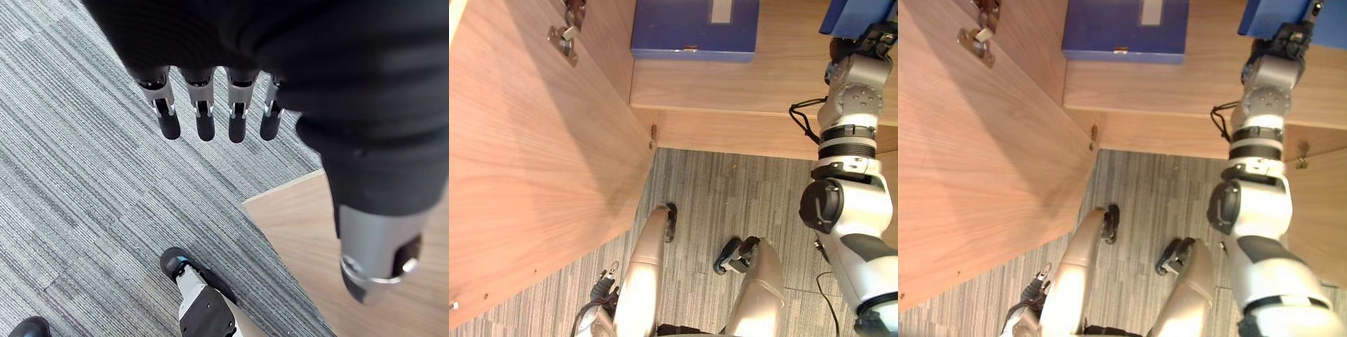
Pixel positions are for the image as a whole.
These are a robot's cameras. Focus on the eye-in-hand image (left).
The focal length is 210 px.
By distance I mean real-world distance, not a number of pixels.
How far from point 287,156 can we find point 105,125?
18.25 inches

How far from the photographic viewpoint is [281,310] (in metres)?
0.491

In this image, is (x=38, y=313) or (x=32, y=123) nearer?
(x=38, y=313)

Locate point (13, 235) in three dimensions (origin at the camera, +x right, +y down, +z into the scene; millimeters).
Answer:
(-438, 121, 419)

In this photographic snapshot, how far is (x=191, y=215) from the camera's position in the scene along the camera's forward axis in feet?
1.623

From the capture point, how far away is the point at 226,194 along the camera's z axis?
1.719 feet

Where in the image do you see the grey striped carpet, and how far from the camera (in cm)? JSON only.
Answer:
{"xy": [84, 175], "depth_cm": 46.9}

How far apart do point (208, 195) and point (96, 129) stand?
302 millimetres

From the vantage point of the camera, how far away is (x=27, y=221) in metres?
0.430

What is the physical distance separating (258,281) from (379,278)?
480mm

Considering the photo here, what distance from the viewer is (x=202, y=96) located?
14.1 centimetres

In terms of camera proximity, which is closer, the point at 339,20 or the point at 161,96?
the point at 339,20

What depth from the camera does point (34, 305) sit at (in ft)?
1.324

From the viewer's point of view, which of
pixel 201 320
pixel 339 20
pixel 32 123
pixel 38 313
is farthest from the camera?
pixel 32 123

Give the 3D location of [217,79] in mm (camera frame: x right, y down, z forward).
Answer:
(-40, -266, 593)

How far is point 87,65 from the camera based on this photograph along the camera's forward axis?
0.521 m

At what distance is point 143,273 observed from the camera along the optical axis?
0.450 m

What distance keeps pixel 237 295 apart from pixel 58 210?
1.399 ft
